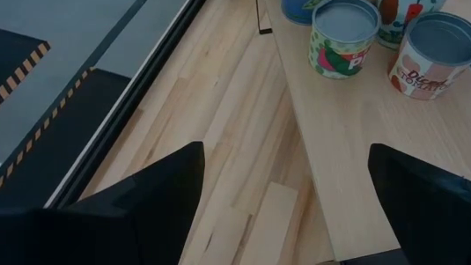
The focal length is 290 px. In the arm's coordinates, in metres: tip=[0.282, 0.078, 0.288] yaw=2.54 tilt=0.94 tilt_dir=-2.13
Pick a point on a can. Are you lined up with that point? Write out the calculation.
Can: pixel (346, 17)
Going straight down, the gripper lands at: (290, 256)
Gap right in the image ≈ 0.062 m
Gap up in the image ≈ 0.187 m
Image right, in the arm's axes = (cos(yaw), sin(yaw)) = (cos(2.54), sin(2.54)) = (-0.824, 0.566)
Image up, in the arm's axes = (-sin(yaw), cos(yaw)) = (-0.566, -0.824)
Move = gap right × image right + gap up × image up = 0.062 × (-0.824, 0.566) + 0.187 × (-0.566, -0.824) = (-0.157, -0.119) m
New position = tip + move = (0.282, 0.078) + (-0.157, -0.119) = (0.125, -0.041) m
Distance to move = √((-0.157)² + (-0.119)²) = 0.197 m
Lined up (within 0.02 m)? 0.197 ≥ 0.02, so no
